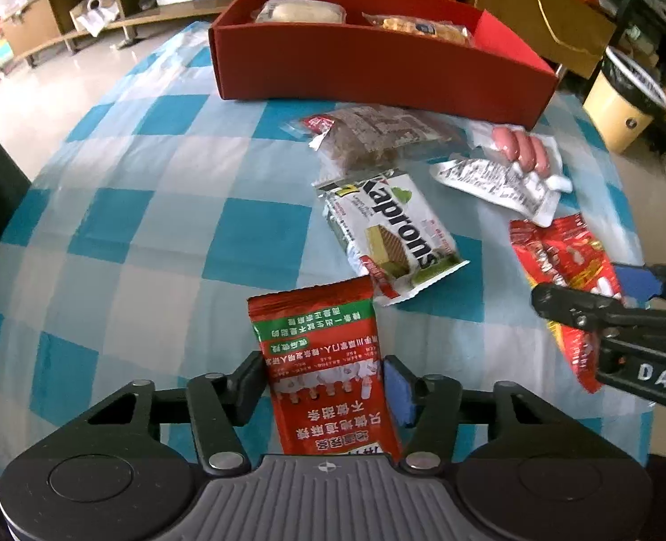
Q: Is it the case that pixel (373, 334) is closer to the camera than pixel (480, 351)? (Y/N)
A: Y
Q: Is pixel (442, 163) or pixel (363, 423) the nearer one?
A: pixel (363, 423)
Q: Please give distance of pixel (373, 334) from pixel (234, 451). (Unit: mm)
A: 93
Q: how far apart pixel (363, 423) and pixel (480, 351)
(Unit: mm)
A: 82
